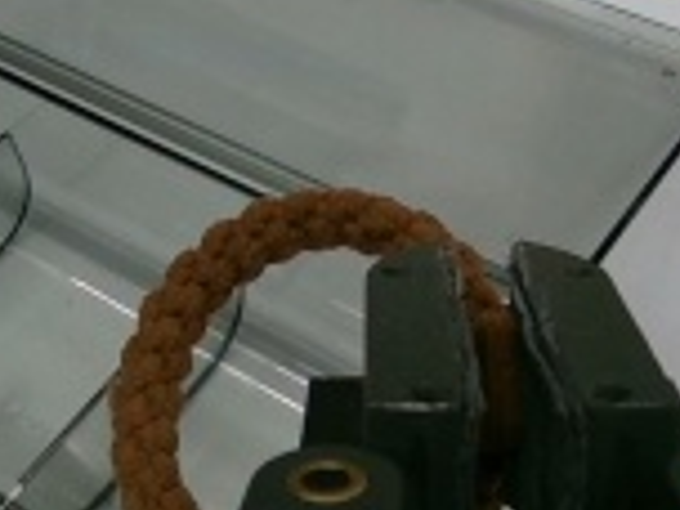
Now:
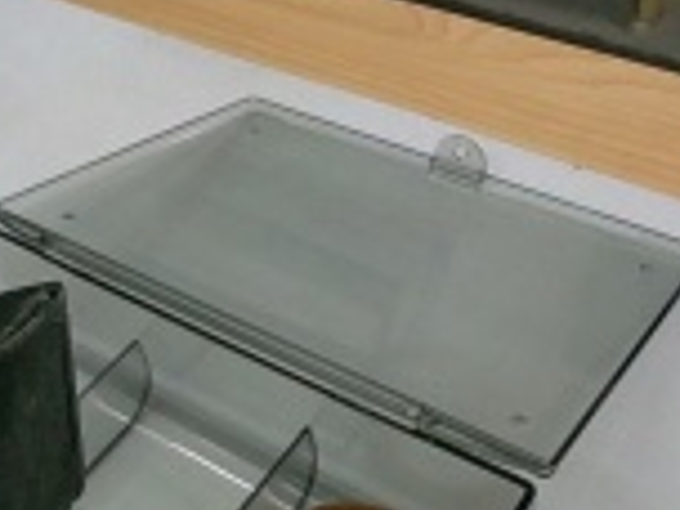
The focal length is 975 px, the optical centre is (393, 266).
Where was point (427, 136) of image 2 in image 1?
out of view
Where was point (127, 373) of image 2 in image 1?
out of view
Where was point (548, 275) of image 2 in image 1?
[546, 79]
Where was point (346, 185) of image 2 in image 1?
out of view
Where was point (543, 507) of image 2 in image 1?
hidden
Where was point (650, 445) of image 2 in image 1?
[675, 288]
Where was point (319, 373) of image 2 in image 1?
[250, 171]
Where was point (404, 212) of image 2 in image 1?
out of view
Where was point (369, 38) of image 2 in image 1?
out of view
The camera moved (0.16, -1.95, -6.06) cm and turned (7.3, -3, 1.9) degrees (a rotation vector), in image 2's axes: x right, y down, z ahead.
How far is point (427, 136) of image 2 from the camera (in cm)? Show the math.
In image 1: out of view, so can't triangulate
Depth: about 35.3 cm
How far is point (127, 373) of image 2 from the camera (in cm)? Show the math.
In image 1: out of view, so can't triangulate
Depth: about 26.4 cm
